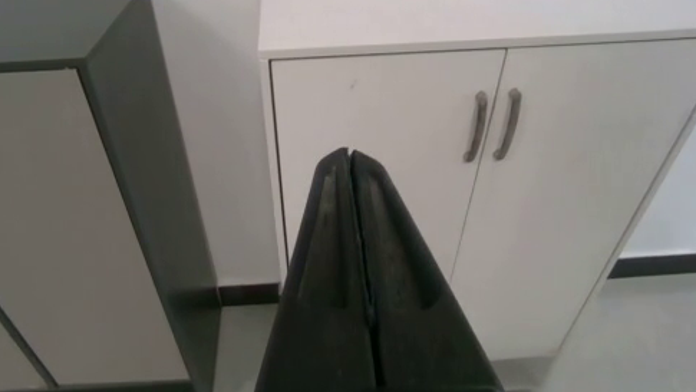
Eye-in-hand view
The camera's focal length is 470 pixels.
(1) the depth at the spot at pixel (x=306, y=109)?
Solution: 58.0cm
(2) How far does the camera sit from the spot at pixel (x=584, y=109)?
Solution: 63.5cm
(3) Camera-to-spot at pixel (x=577, y=58) range?
Solution: 58.4cm
